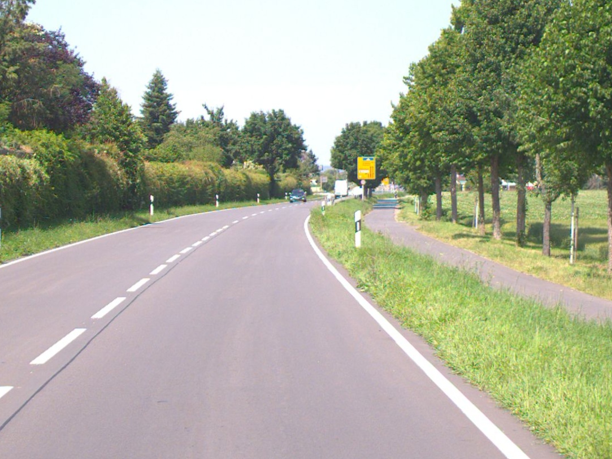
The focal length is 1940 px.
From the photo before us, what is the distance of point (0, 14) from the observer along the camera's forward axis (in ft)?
234

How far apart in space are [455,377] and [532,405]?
263 cm

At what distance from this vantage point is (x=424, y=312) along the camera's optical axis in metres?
22.3

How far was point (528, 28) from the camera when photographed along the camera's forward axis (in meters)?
75.4

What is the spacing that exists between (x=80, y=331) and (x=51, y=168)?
128 feet

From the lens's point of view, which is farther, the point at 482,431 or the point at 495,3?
the point at 495,3

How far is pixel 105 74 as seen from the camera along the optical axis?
79.5m

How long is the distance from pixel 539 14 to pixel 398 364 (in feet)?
196

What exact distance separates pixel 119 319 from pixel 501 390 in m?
8.33

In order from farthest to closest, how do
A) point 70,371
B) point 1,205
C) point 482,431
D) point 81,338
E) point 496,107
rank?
point 496,107
point 1,205
point 81,338
point 70,371
point 482,431

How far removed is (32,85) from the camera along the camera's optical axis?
238ft

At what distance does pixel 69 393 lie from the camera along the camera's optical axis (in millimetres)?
14389

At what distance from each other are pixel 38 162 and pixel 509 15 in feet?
83.7

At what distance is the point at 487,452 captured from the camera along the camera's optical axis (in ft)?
37.3

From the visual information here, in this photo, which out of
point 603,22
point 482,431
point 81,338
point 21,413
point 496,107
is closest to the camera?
point 482,431

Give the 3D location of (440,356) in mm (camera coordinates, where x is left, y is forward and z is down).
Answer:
(-1221, 17605, 1145)

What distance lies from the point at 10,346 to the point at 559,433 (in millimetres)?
7992

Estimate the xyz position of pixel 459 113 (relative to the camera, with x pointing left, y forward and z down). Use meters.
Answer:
(-5.99, 75.51, -4.47)

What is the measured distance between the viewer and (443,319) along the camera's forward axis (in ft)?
68.0

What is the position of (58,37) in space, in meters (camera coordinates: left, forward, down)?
(10.10, 78.87, -7.81)

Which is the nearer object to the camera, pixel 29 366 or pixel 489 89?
pixel 29 366

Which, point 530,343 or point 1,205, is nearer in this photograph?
point 530,343

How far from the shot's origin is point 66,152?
6763 cm
